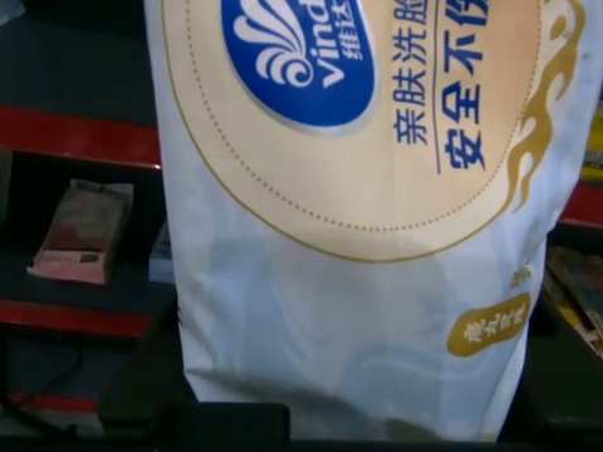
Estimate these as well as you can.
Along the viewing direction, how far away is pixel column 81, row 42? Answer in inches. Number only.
16.9
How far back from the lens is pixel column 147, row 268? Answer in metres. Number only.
0.737
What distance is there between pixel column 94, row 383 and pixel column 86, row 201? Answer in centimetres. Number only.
49.6
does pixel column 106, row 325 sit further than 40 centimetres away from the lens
yep
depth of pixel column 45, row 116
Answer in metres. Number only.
0.356
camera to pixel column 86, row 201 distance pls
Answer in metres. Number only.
0.763
